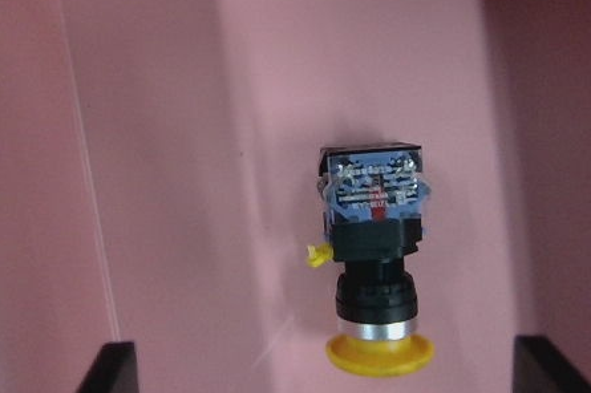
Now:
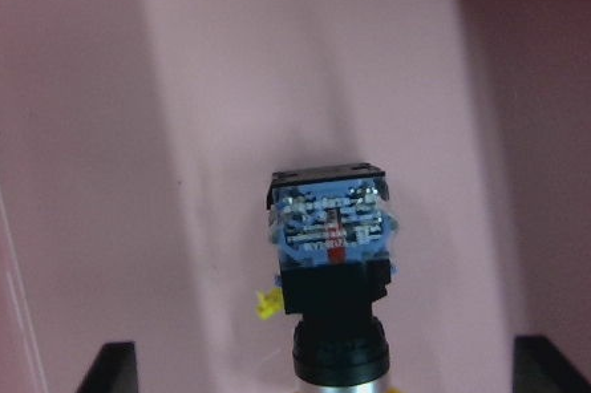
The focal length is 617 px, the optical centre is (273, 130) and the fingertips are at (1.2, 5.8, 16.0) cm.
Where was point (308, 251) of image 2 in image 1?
[355, 210]
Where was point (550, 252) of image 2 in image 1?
[553, 226]
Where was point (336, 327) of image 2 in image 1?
[376, 274]
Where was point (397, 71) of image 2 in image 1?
[430, 63]
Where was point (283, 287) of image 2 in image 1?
[332, 240]
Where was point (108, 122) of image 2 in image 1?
[183, 101]
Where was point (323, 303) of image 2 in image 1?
[365, 254]
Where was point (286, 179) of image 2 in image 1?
[337, 150]
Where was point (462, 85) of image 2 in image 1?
[484, 78]
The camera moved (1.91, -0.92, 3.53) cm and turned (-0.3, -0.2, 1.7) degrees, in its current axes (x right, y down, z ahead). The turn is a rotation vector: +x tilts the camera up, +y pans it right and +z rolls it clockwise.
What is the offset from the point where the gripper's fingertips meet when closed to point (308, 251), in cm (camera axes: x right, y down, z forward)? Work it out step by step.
Match in image 1: (355, 210)
Lens distortion: small
Corrected for the turn = (355, 210) rotated by (0.3, 0.2, -1.7) degrees = (359, 204)
Parallax in x = 359 - 308 = 51 px
Pixels from centre = 359 - 273 = 86 px
Depth = (focal length · move right - pixels from centre · move ahead) / parallax = (617 · 1.91 - 86 · 3.53) / 51 = (1178.47 - 303.58) / 51 = 874.89 / 51 = 17.2 cm
Right of the camera = (x - centre x) · depth / focal length = (308 - 273) · 17.2 / 617 = 1.0 cm
Down from the camera = (y - centre y) · depth / focal length = (251 - 130) · 17.2 / 617 = 3.4 cm
From the fingertips = (right, down, depth) - fingertips = (1.0, 3.4, 17.2) - (1.2, 5.8, 16.0) = (-0.2, -2.4, 1.2) cm
Between the fingers? no
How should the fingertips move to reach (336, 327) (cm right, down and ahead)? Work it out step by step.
Match in image 1: (376, 274)
Lens distortion: small
Corrected for the turn = (376, 274) rotated by (0.3, 0.2, -1.7) degrees = (382, 268)
Parallax in y = 268 - 327 = -59 px
Pixels from centre = 268 - 130 = 138 px
Depth = (focal length · move down - pixels from centre · move ahead) / parallax = (617 · (-0.92) - 138 · 3.53) / (-59) = (-567.64 - 487.14) / (-59) = -1054.78 / (-59) = 17.9 cm
Right of the camera = (x - centre x) · depth / focal length = (336 - 273) · 17.9 / 617 = 1.8 cm
Down from the camera = (y - centre y) · depth / focal length = (327 - 130) · 17.9 / 617 = 5.7 cm
From the fingertips = (right, down, depth) - fingertips = (1.8, 5.7, 17.9) - (1.2, 5.8, 16.0) = (0.6, -0.1, 1.9) cm
Between the fingers? no
